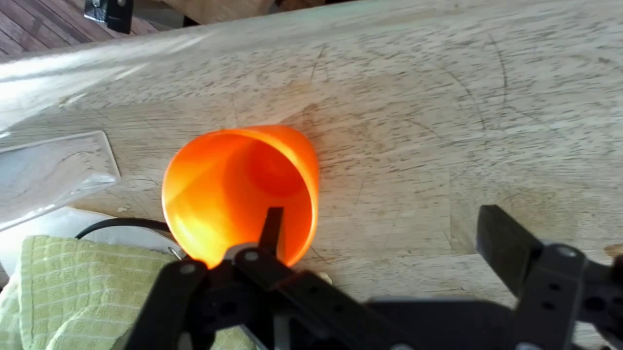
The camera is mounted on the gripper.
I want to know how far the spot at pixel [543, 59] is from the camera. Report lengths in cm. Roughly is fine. roughly 21 cm
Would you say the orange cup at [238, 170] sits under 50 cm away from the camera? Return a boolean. true
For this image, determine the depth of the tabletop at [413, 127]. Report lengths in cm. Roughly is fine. roughly 23 cm
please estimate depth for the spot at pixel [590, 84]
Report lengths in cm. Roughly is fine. roughly 21 cm
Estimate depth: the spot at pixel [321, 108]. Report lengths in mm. roughly 235 mm
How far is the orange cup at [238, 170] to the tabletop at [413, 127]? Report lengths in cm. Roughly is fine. roughly 12 cm
